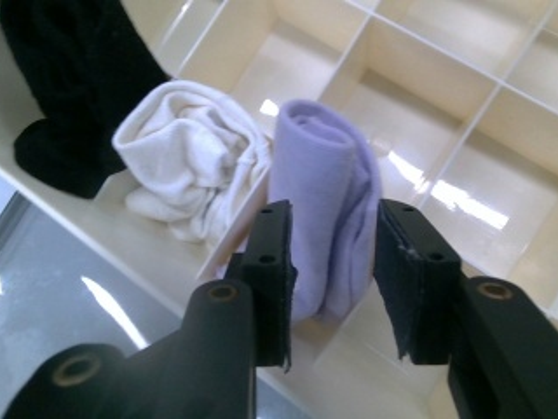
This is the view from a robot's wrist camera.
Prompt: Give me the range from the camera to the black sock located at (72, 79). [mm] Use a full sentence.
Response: Relative to the camera, the black sock located at (72, 79) sits at a depth of 149 mm.

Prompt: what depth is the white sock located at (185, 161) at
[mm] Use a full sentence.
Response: The range from the camera to the white sock located at (185, 161) is 158 mm.

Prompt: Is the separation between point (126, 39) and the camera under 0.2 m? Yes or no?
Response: Yes

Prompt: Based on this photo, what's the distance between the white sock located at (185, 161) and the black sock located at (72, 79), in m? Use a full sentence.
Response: The straight-line distance between the white sock located at (185, 161) and the black sock located at (72, 79) is 0.052 m.

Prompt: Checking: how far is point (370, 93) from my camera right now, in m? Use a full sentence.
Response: The range from the camera to point (370, 93) is 0.192 m.

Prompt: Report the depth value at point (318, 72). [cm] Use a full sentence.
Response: From the lens, point (318, 72) is about 19.8 cm away.

